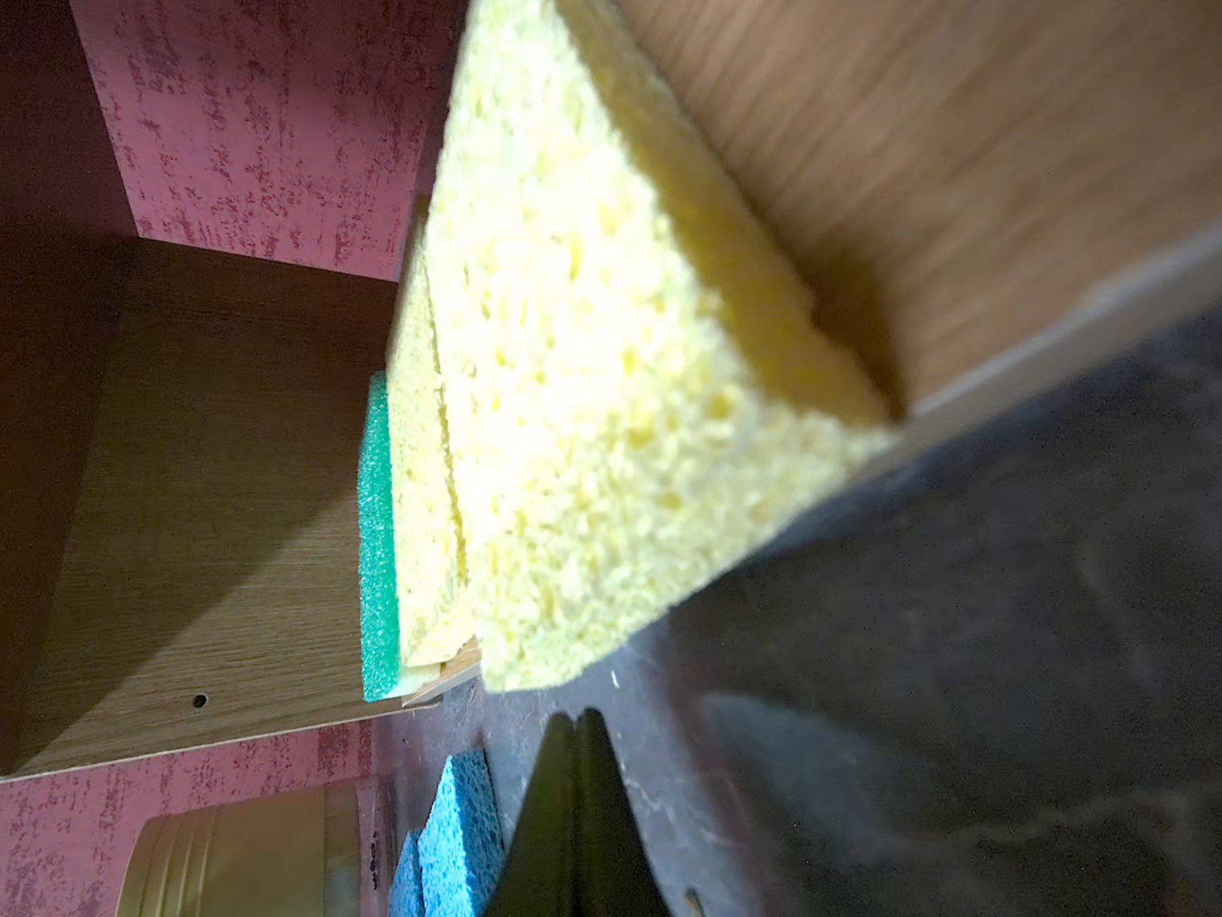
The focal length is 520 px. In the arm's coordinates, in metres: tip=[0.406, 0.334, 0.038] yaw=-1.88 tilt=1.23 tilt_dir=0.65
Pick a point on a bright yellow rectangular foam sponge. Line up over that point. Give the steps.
Bright yellow rectangular foam sponge: at (619, 498)
Going straight down, the gripper lands at: (661, 720)
Offset right in the picture ~ 0.043 m, ignoring height (the point only appears left of the landing spot because of the viewpoint)
Offset up in the picture ~ 0.041 m
Picture right, in the arm's axes = (cos(yaw), sin(yaw)) = (cos(-1.88), sin(-1.88)) = (-0.304, -0.953)
Picture up, in the arm's axes = (-sin(yaw), cos(yaw)) = (0.953, -0.304)
Move = offset right * picture right + offset up * picture up = 0.043 * (-0.304, -0.953) + 0.041 * (0.953, -0.304) = (0.026, -0.053) m
New position = tip + move = (0.406, 0.334) + (0.026, -0.053) = (0.432, 0.281) m
Distance to move = sqrt(0.026**2 + (-0.053)**2) = 0.059 m
Already lined up (within 0.02 m)? 0.059 >= 0.02, so no
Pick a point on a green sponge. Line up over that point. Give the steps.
Green sponge: at (390, 679)
Going straight down, the gripper lands at: (661, 720)
Offset right in the picture ~ -0.102 m
Offset up in the picture ~ -0.016 m, ignoring height (the point only appears above the landing spot because of the viewpoint)
Picture right, in the arm's axes = (cos(yaw), sin(yaw)) = (cos(-1.88), sin(-1.88)) = (-0.304, -0.953)
Picture up, in the arm's axes = (-sin(yaw), cos(yaw)) = (0.953, -0.304)
Move = offset right * picture right + offset up * picture up = -0.102 * (-0.304, -0.953) + (-0.016) * (0.953, -0.304) = (0.016, 0.102) m
New position = tip + move = (0.406, 0.334) + (0.016, 0.102) = (0.422, 0.436) m
Distance to move = sqrt(0.016**2 + 0.102**2) = 0.103 m
Already lined up (within 0.02 m)? 0.103 >= 0.02, so no
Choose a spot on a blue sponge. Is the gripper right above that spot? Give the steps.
Blue sponge: at (462, 851)
Going straight down, the gripper lands at: (661, 720)
Offset right in the picture ~ -0.094 m
Offset up in the picture ~ -0.069 m
Picture right, in the arm's axes = (cos(yaw), sin(yaw)) = (cos(-1.88), sin(-1.88)) = (-0.304, -0.953)
Picture up, in the arm's axes = (-sin(yaw), cos(yaw)) = (0.953, -0.304)
Move = offset right * picture right + offset up * picture up = -0.094 * (-0.304, -0.953) + (-0.069) * (0.953, -0.304) = (-0.037, 0.111) m
New position = tip + move = (0.406, 0.334) + (-0.037, 0.111) = (0.369, 0.445) m
Distance to move = sqrt((-0.037)**2 + 0.111**2) = 0.117 m
Lined up (within 0.02 m)? 0.117 >= 0.02, so no
